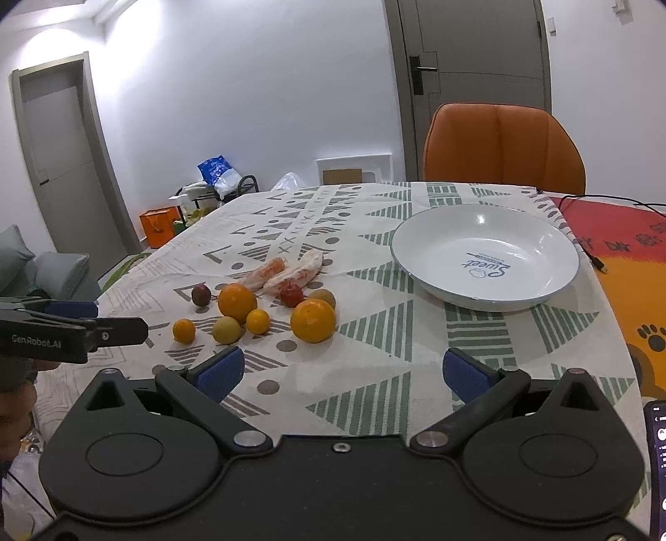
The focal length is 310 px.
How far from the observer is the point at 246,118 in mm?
1785

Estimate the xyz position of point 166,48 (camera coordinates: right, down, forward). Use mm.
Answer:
(-1291, -1662, 1550)

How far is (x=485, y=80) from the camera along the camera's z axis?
1310mm

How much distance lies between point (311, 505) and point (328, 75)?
190.5cm

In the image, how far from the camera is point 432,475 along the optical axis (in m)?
0.046

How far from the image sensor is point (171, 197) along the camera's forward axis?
6.647ft

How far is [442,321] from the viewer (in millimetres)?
267

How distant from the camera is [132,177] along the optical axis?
2262 mm

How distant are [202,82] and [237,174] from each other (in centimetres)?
74.6

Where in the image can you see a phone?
(658,466)

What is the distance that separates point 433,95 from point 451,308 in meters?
1.601

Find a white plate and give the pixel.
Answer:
(416, 266)

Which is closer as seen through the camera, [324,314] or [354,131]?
[324,314]

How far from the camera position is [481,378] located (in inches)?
3.78

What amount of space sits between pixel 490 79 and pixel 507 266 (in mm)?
1570

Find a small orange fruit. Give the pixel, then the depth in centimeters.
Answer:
(184, 330), 28.3 centimeters

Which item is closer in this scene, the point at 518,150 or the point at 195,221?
the point at 518,150

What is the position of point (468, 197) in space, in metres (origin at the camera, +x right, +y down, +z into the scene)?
(0.215, -0.132, 0.486)

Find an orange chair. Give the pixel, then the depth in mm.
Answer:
[500,146], 738 mm

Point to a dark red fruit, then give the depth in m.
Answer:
(201, 294), 0.336 m

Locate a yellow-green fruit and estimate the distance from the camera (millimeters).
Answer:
(227, 330), 275 millimeters

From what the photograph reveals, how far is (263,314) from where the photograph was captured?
0.287 metres

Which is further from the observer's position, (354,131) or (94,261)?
(94,261)
